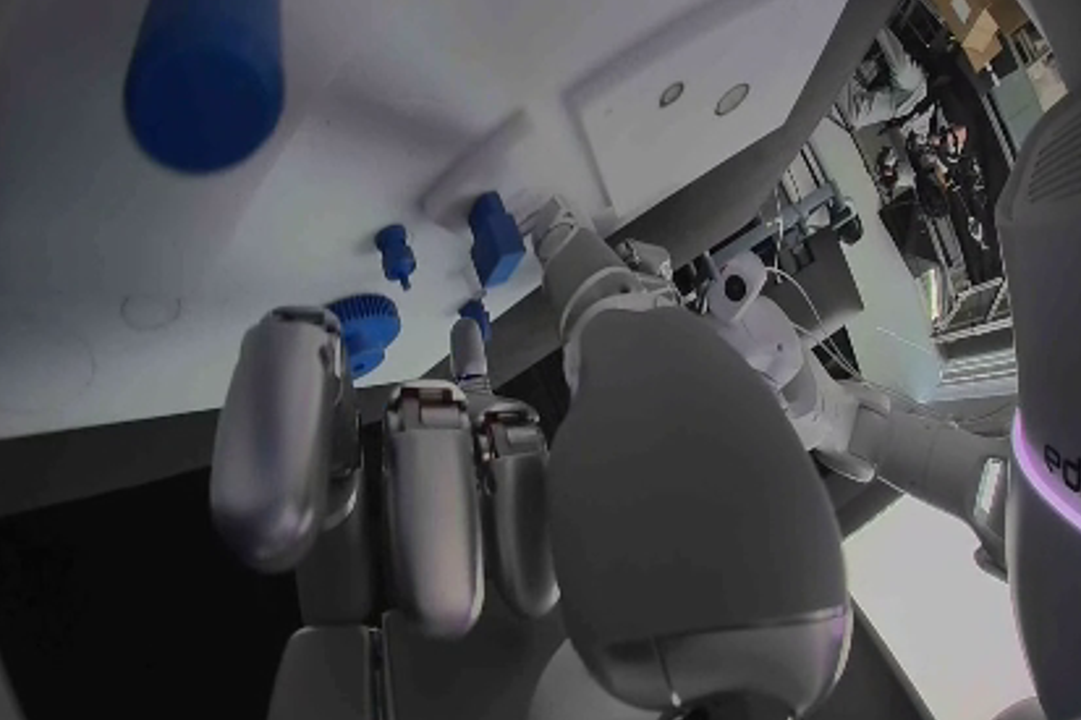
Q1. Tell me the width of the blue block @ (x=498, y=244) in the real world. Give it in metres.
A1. It measures about 0.020 metres.

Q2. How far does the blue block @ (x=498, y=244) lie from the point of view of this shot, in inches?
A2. Roughly 5.0 inches from the viewpoint.

